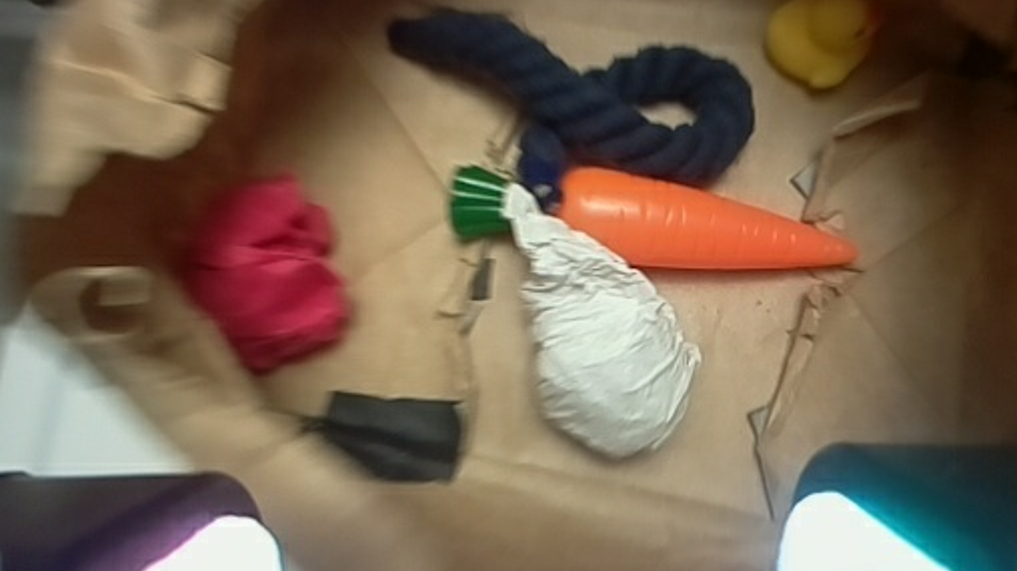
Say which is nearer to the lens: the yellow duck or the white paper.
The white paper.

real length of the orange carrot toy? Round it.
10 centimetres.

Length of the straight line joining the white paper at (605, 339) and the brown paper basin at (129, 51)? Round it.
13 centimetres.

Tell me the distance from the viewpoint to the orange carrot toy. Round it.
21 centimetres.

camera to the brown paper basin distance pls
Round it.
14 centimetres.

